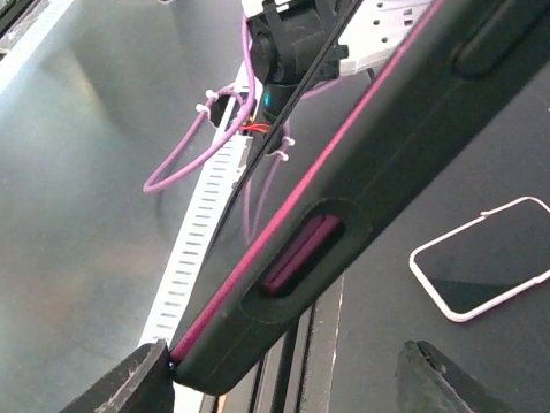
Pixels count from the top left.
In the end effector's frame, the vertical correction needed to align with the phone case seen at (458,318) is 18.0 cm down.
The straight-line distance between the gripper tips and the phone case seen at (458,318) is 33.3 cm.
